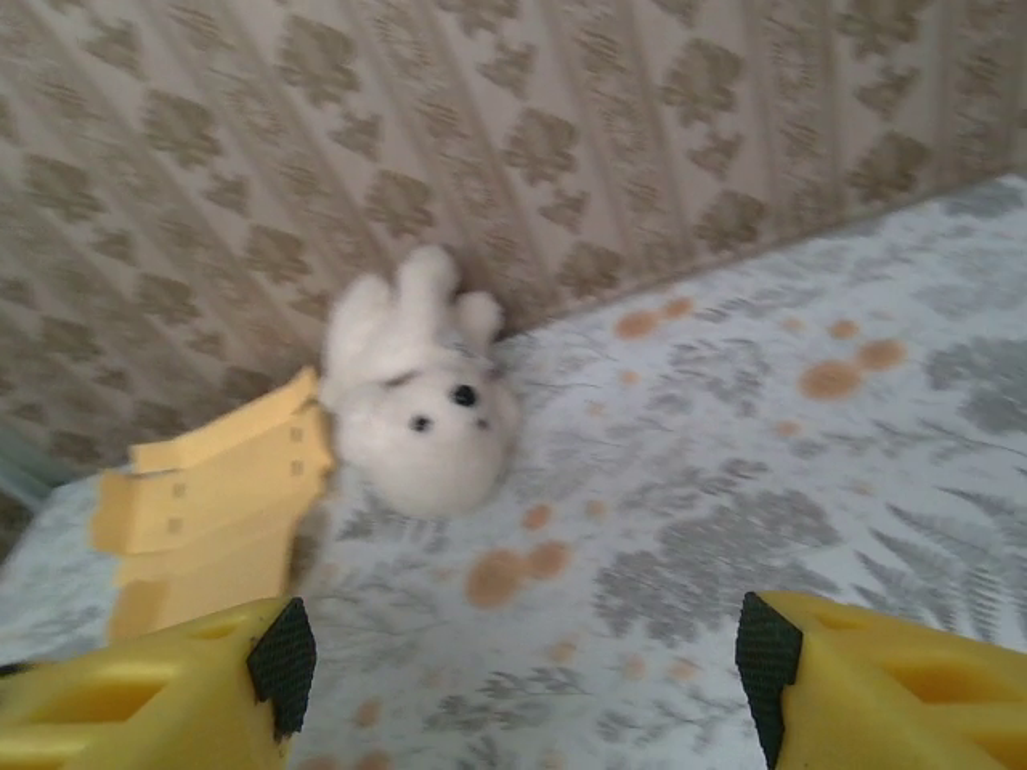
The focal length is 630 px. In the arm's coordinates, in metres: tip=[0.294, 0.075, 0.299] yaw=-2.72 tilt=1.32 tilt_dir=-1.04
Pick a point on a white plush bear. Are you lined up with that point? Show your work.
White plush bear: at (422, 405)
Where the gripper would land if lowered vertically: below the picture
Gap right in the picture ~ -0.153 m
Gap up in the picture ~ 0.294 m
Picture right, in the arm's axes = (cos(yaw), sin(yaw)) = (cos(-2.72), sin(-2.72)) = (-0.912, -0.409)
Picture up, in the arm's axes = (-sin(yaw), cos(yaw)) = (0.409, -0.912)
Move = gap right * picture right + gap up * picture up = -0.153 * (-0.912, -0.409) + 0.294 * (0.409, -0.912) = (0.260, -0.206) m
New position = tip + move = (0.294, 0.075) + (0.260, -0.206) = (0.554, -0.131) m
Distance to move = sqrt(0.260**2 + (-0.206)**2) = 0.332 m
Lined up (within 0.02 m)? 0.332 >= 0.02, so no
